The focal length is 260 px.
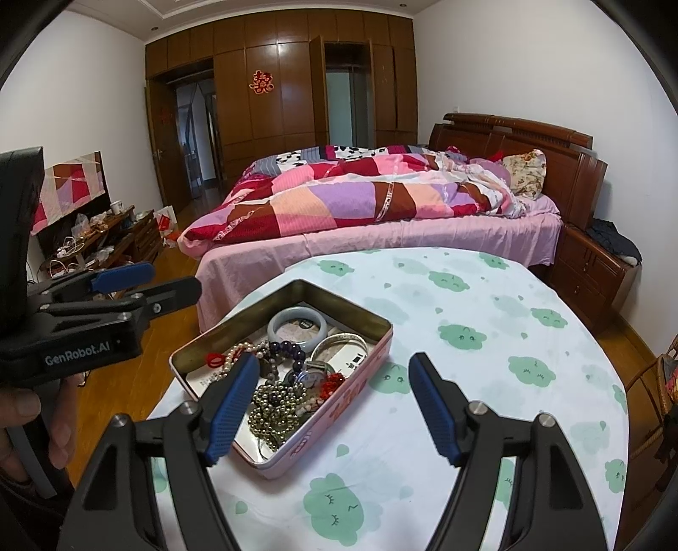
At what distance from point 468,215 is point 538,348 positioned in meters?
0.971

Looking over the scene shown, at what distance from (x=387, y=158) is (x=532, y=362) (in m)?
1.290

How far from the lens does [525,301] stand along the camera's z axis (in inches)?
12.97

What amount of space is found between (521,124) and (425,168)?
1066 mm

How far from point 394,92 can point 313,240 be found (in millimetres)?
3077

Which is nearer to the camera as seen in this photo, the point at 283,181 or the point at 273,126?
the point at 283,181

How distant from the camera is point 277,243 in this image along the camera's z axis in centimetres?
88.4

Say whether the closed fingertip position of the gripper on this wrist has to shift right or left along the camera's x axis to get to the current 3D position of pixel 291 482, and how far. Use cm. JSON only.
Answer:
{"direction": "left", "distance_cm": 3.4}

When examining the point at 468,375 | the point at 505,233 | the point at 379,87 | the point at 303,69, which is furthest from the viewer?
the point at 379,87

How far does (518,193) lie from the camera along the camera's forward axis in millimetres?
1239

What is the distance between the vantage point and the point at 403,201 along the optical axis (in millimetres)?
985

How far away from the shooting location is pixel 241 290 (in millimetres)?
914

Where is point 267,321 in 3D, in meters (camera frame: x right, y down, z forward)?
(-0.082, 0.041, 0.328)

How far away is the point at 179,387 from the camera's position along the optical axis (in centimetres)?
24.3

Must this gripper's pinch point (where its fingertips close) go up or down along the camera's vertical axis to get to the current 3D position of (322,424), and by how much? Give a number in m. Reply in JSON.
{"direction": "down", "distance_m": 0.079}

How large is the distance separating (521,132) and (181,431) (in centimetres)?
230.7

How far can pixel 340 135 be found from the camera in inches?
138.54

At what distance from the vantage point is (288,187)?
109.4 centimetres

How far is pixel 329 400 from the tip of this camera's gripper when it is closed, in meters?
0.083

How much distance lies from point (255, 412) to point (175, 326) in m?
1.301

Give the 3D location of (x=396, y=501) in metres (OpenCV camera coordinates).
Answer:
(0.053, 0.172, 0.154)

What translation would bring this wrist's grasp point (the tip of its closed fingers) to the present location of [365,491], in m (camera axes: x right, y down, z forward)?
(0.027, 0.130, 0.035)

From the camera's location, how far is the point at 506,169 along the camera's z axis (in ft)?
4.221

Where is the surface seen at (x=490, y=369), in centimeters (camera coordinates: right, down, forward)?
(18.6, 9.3, 25.1)

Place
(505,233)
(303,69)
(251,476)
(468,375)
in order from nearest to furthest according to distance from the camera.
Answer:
(251,476), (468,375), (505,233), (303,69)

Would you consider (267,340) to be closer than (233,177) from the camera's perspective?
Yes

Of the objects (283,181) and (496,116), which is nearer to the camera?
(283,181)
